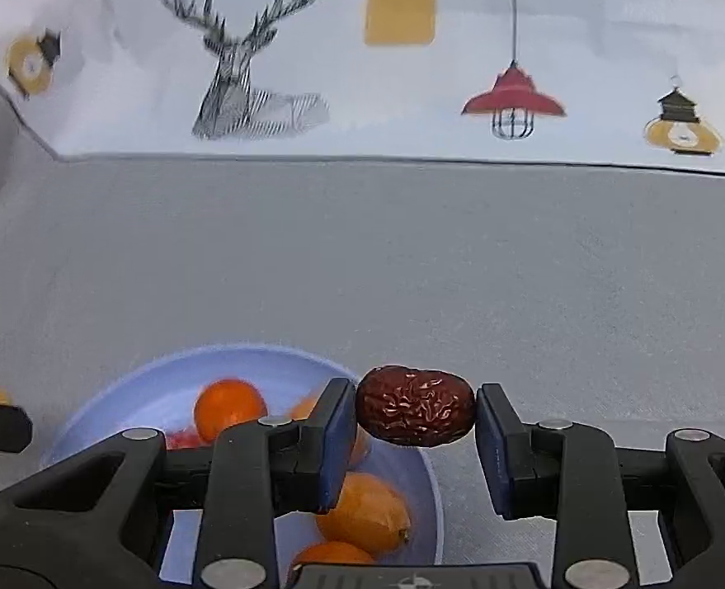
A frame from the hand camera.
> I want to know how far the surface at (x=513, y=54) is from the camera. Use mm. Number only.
476
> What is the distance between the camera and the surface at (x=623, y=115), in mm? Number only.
444
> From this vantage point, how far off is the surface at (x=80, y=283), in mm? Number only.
406
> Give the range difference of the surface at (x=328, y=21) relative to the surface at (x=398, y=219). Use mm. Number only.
105
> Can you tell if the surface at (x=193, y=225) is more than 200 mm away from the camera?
Yes
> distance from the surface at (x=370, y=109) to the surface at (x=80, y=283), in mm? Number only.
269
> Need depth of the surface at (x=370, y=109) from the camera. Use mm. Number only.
497
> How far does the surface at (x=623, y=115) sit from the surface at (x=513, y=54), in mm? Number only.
106
